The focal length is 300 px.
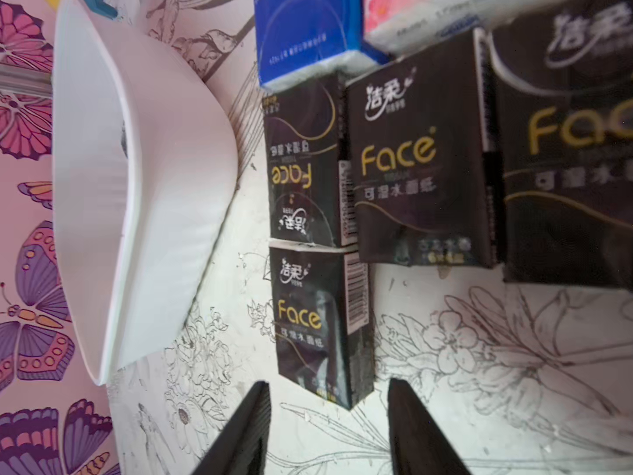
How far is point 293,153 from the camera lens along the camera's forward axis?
0.12m

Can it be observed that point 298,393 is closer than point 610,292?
No

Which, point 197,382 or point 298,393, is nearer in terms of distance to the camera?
point 298,393

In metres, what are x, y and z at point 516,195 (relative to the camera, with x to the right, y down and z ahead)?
(0.051, -0.010, 0.072)

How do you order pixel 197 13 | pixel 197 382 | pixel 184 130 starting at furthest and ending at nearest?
1. pixel 197 382
2. pixel 197 13
3. pixel 184 130

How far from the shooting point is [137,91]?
13.5 cm

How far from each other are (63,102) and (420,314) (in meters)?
0.29

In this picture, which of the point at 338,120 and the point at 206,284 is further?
the point at 206,284

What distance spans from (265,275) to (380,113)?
0.12 m

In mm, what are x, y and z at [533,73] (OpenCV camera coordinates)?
(52, -36, 67)

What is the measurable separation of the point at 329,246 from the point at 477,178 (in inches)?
2.32

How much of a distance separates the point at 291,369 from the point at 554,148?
0.13 m

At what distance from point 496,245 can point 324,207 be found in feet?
0.20

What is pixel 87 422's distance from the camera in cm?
56.8

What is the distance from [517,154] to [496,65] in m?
0.02

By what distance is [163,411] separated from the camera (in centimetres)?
34.6

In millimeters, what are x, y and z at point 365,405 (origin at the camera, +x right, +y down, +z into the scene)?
(24, 76, 146)

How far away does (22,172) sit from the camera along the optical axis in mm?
563

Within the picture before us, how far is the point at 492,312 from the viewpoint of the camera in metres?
0.10

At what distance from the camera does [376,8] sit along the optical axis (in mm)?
88

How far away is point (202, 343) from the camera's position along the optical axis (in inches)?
10.22

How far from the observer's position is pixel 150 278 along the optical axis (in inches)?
7.49

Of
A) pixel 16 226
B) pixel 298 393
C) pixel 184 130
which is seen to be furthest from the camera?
pixel 16 226
